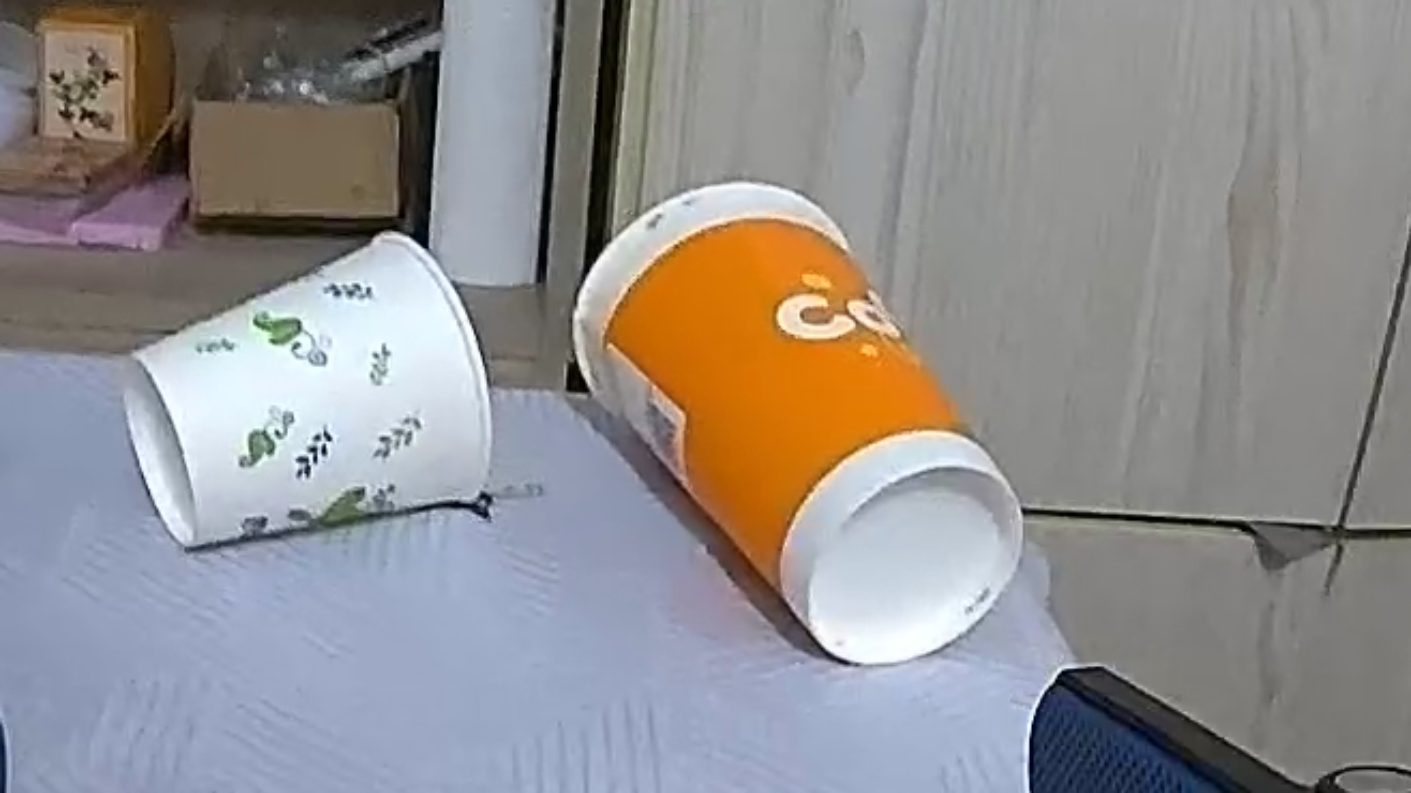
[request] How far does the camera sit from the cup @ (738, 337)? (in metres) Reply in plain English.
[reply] The z-distance from the camera to the cup @ (738, 337) is 0.408 metres.
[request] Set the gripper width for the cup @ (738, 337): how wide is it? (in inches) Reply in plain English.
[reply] To grasp the cup @ (738, 337), the gripper must open about 2.7 inches.
